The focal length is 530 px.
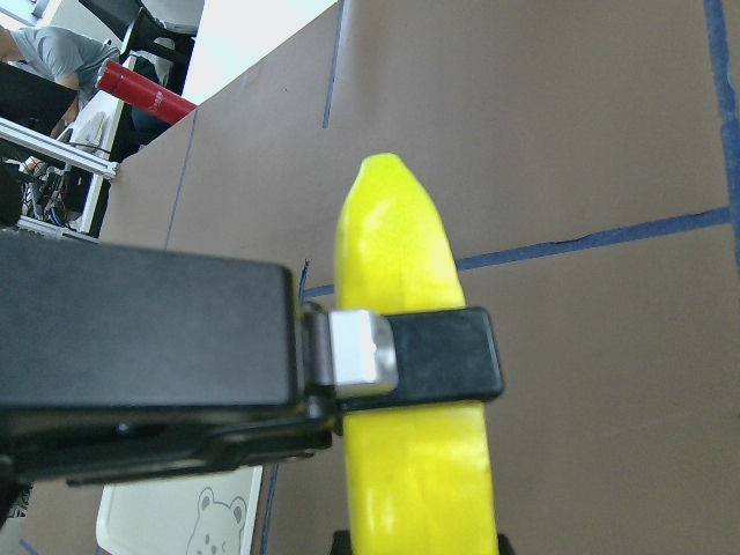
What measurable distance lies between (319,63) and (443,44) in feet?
0.72

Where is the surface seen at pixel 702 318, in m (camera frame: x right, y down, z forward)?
(0.182, 0.024, 0.292)

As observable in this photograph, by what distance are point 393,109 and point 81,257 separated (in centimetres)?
49.6

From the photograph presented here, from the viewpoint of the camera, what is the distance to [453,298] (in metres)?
0.12

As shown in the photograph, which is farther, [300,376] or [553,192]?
[553,192]

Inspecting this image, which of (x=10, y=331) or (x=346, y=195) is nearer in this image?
(x=10, y=331)

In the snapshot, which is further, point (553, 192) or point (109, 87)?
point (109, 87)

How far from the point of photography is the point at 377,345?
104 millimetres

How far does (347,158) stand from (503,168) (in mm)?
209

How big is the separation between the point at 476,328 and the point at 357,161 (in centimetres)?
47.4

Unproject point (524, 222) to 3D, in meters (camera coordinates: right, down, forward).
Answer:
(0.113, -0.039, 0.393)

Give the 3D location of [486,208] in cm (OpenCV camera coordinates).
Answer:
(9.2, -5.3, 42.2)

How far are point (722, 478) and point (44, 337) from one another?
1.012 feet

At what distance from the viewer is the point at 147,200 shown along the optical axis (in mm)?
1023

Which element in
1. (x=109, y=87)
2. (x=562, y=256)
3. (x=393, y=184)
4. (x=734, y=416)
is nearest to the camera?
(x=393, y=184)

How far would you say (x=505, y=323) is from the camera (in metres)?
0.38

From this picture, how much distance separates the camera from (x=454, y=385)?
107 millimetres

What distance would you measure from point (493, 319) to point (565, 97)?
17.4 centimetres

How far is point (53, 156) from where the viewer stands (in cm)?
115.6

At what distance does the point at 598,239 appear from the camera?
0.35m

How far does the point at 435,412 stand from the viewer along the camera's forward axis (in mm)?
111

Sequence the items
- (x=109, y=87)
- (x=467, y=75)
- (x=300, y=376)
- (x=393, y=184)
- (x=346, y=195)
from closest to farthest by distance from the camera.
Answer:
(x=300, y=376), (x=393, y=184), (x=467, y=75), (x=346, y=195), (x=109, y=87)

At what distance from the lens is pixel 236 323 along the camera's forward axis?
0.299 ft
